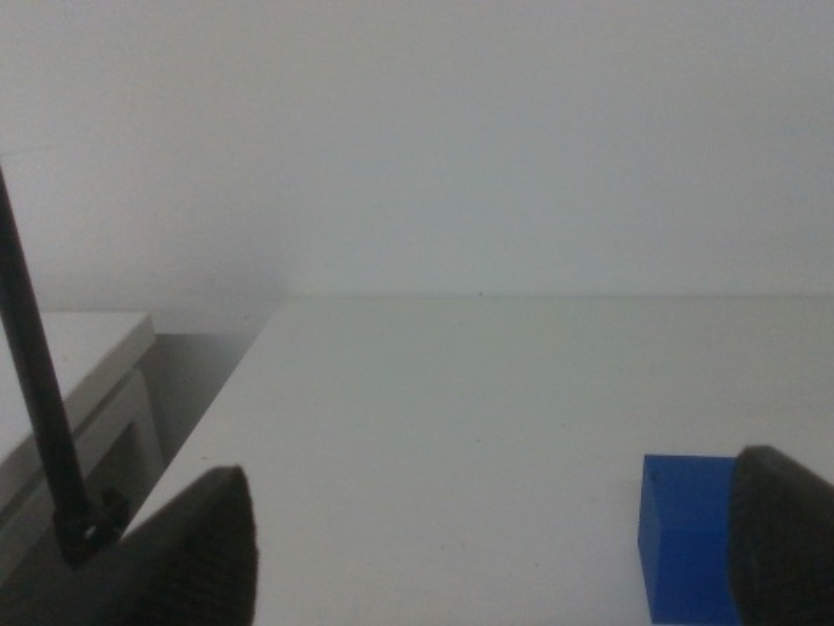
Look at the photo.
> Moving from the thin black rod at (14, 303) to the blue cube at (687, 480), does the horizontal pixel coordinate increase?
A. no B. yes
B.
> If this photo were flipped top to bottom, which half would the thin black rod at (14, 303) appear in, left or right?
A. right B. left
B.
> Scanning the photo bottom row first and moving up, which gets encountered earlier, the thin black rod at (14, 303) or the blue cube at (687, 480)?
A. the blue cube B. the thin black rod
A.
> With y measured upward from the image's bottom edge, is the y of the blue cube at (687, 480) less than the y of the thin black rod at (14, 303)?
A. no B. yes
B.
